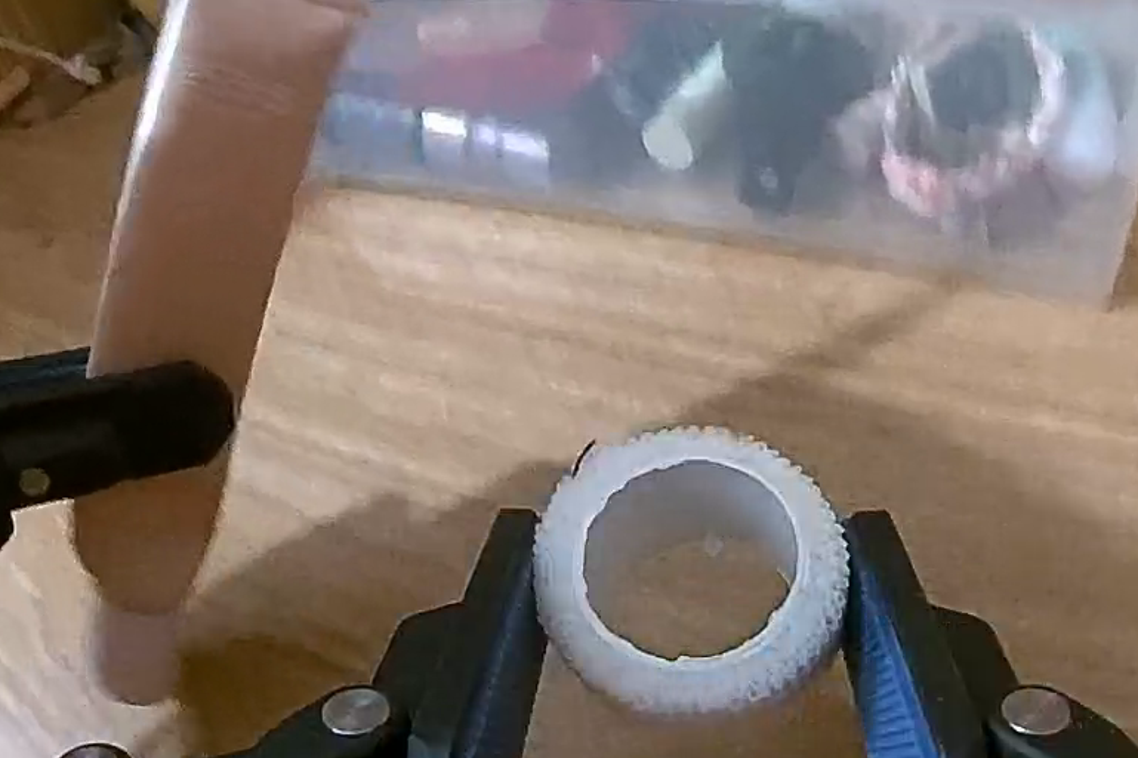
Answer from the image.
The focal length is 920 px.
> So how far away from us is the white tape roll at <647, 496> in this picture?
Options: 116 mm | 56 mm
116 mm
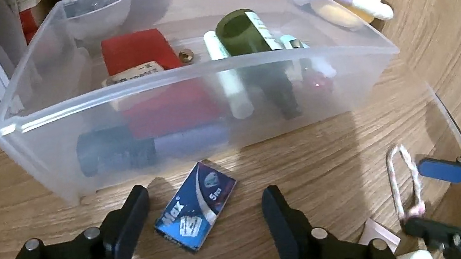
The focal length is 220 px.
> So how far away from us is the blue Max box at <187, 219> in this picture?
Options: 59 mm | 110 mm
110 mm
